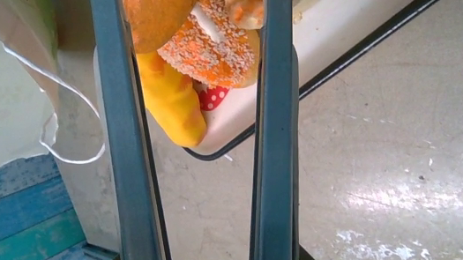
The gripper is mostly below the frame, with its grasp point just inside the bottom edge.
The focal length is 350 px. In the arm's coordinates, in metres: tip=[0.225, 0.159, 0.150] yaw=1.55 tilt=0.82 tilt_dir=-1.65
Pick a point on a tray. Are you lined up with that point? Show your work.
Tray: pixel (348, 15)
Going straight down, the gripper lands at: (411, 119)
Error right in the picture ≈ -0.041 m
Error up in the picture ≈ 0.050 m
Picture right, in the arm's axes = (cos(yaw), sin(yaw)) = (cos(1.55), sin(1.55)) = (0.021, 1.000)
Picture up, in the arm's axes = (-sin(yaw), cos(yaw)) = (-1.000, 0.021)
Move = error right × picture right + error up × picture up = -0.041 × (0.021, 1.000) + 0.050 × (-1.000, 0.021) = (-0.051, -0.040) m
Goal = tip + move = (0.225, 0.159) + (-0.051, -0.040) = (0.174, 0.119) m
Length of the move = √((-0.051)² + (-0.040)²) = 0.065 m
Lined up (within 0.02 m)? 0.065 ≥ 0.02, so no
